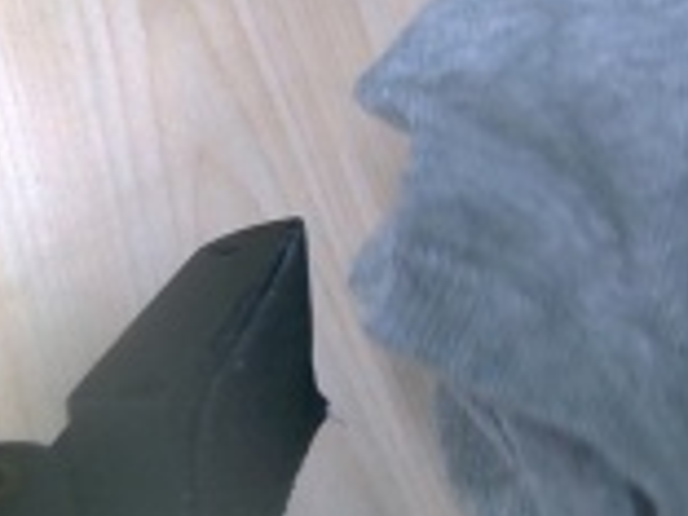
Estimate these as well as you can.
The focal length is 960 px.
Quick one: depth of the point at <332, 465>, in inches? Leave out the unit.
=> 7.1
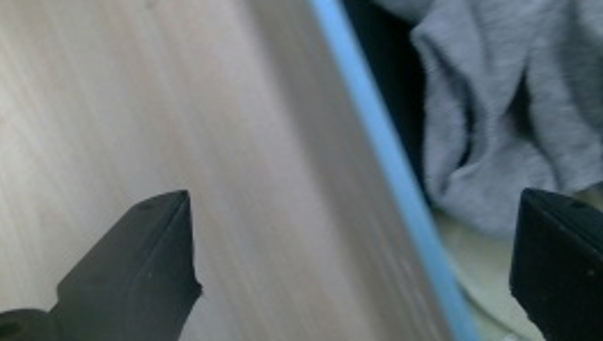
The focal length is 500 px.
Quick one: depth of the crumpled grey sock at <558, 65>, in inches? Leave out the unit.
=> 6.5
